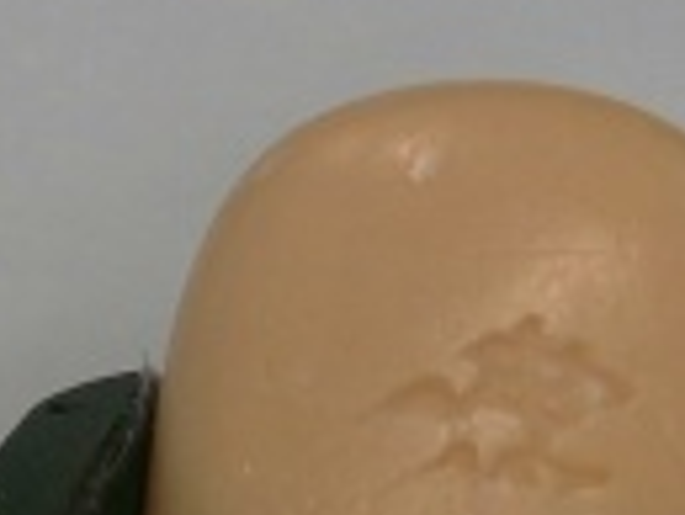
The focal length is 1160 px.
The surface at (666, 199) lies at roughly 8.8 centimeters from the camera.
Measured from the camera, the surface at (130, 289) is 22.3 centimeters away.
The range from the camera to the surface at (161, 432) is 8.8 centimeters.
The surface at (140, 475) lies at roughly 8.6 centimeters from the camera.
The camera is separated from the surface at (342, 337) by 8.3 centimeters.
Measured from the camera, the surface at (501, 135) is 9.1 centimeters away.
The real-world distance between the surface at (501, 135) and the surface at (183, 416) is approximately 3.3 centimeters.
